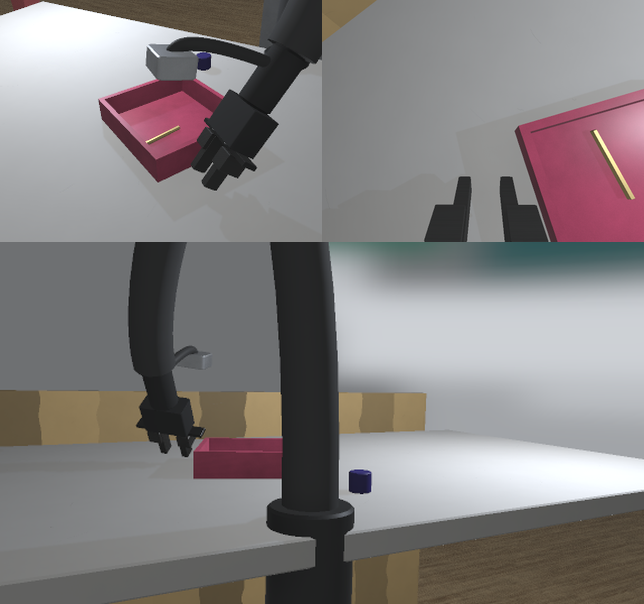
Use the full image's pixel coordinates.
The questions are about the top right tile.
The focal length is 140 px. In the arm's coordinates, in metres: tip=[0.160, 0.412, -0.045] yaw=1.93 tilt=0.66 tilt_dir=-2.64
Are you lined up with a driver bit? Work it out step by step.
Driver bit: at (612, 165)
Spot straight below the gripper: (487, 177)
Gap right in the image ≈ 0.116 m
Gap up in the image ≈ 0.015 m
Image right, in the arm's axes = (cos(yaw), sin(yaw)) = (cos(1.93), sin(1.93)) = (-0.352, 0.936)
Image up, in the arm's axes = (-sin(yaw), cos(yaw)) = (-0.936, -0.352)
Move = gap right × image right + gap up × image up = 0.116 × (-0.352, 0.936) + 0.015 × (-0.936, -0.352) = (-0.055, 0.103) m
Goal = tip + move = (0.160, 0.412) + (-0.055, 0.103) = (0.105, 0.515) m
Distance to move = √((-0.055)² + 0.103²) = 0.117 m
Lined up (within 0.02 m)? 0.117 ≥ 0.02, so no
